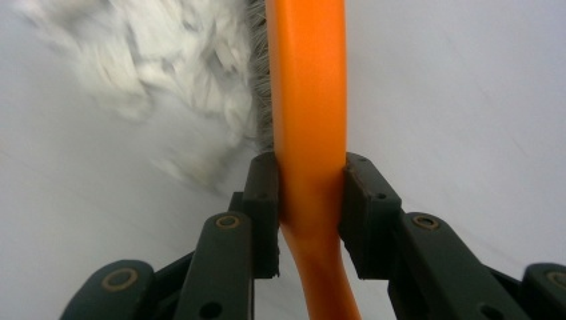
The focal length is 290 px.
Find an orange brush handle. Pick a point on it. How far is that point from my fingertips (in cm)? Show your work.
Where the fingertips would meet: pixel (305, 176), depth ~ 11.2 cm
Orange brush handle: pixel (305, 22), depth ~ 8.2 cm
Forward = object depth - fingertip depth = 8.2 - 11.2 = -3.0 cm
Right of the fingertips ~ -0.2 cm
Down from the fingertips ~ -4.6 cm
Distance = sqrt(forward**2 + right**2 + down**2) = sqrt((-3.0)**2 + (-0.2)**2 + (-4.6)**2) = 5.5 cm
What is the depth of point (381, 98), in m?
0.16
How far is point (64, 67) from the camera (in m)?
0.16
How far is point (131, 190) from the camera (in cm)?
16.8
